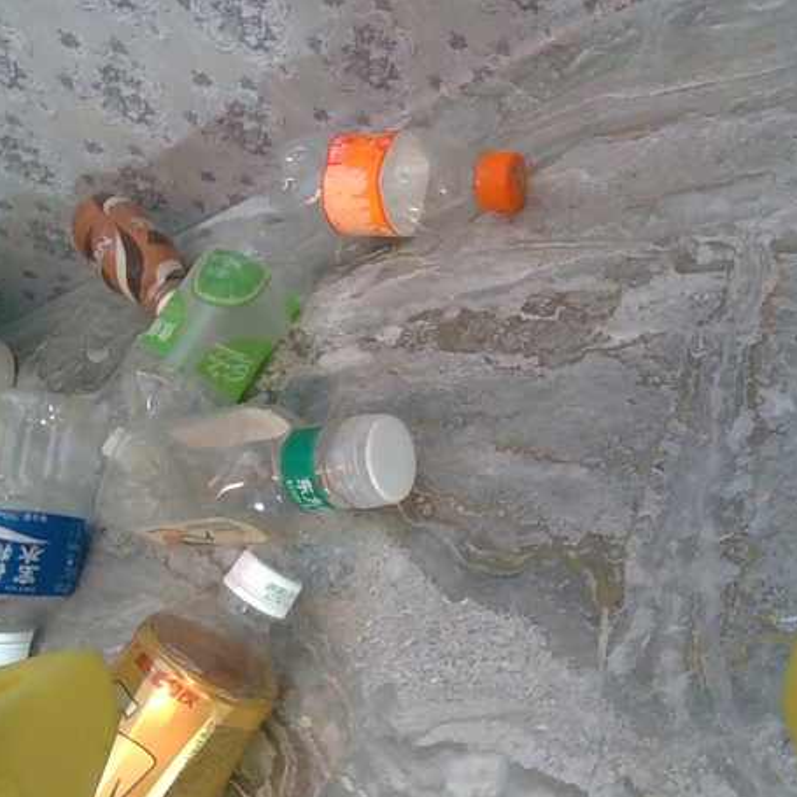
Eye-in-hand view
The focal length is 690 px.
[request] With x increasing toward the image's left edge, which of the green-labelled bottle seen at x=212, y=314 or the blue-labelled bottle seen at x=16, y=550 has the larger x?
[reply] the blue-labelled bottle
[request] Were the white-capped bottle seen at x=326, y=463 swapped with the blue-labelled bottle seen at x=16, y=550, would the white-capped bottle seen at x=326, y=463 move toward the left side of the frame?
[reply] yes
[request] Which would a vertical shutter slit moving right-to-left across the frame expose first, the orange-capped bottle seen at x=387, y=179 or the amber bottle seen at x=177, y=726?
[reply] the orange-capped bottle
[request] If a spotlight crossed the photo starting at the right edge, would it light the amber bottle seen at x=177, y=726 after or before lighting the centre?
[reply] after
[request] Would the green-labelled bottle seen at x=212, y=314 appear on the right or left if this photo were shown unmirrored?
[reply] left
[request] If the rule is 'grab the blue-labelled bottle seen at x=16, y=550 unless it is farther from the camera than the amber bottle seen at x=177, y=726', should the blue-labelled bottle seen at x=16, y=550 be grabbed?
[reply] no
